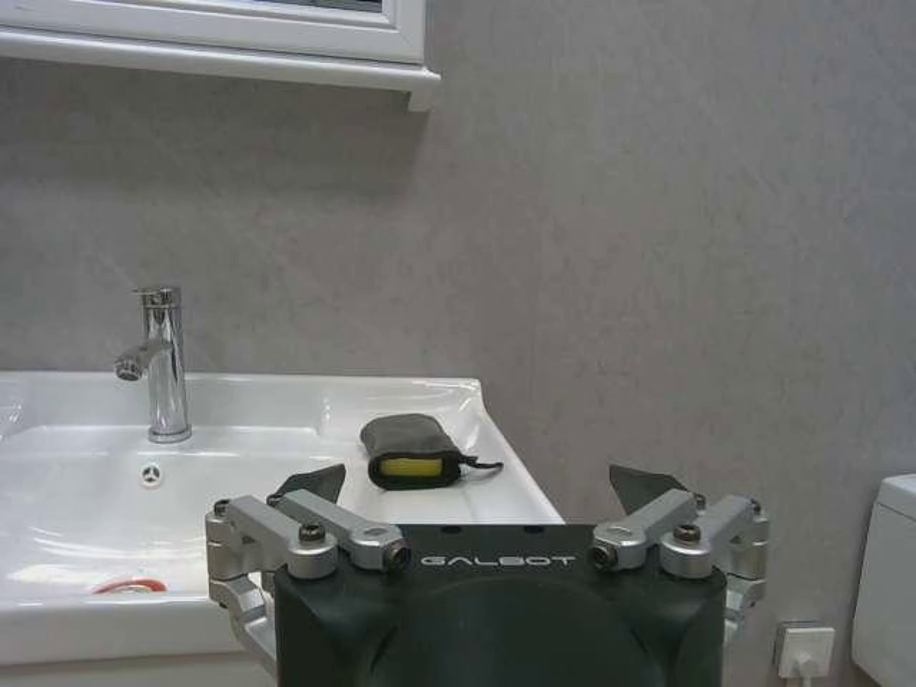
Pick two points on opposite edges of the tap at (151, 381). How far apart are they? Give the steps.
Actual size ≈ 19.4 cm
Opposite edges: (144, 288), (156, 443)
Apparent size = √((156 - 144)² + (443 - 288)²) = 155 px
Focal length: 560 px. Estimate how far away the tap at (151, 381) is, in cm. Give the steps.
Depth = focal length × actual size / apparent size = 560 × 19.4 / 155 = 70.1 cm
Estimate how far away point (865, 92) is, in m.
0.830
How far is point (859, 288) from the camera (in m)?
0.875
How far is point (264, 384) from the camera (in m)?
0.762
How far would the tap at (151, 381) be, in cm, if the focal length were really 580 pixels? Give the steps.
Depth = focal length × actual size / apparent size = 580 × 19.4 / 155 = 72.6 cm
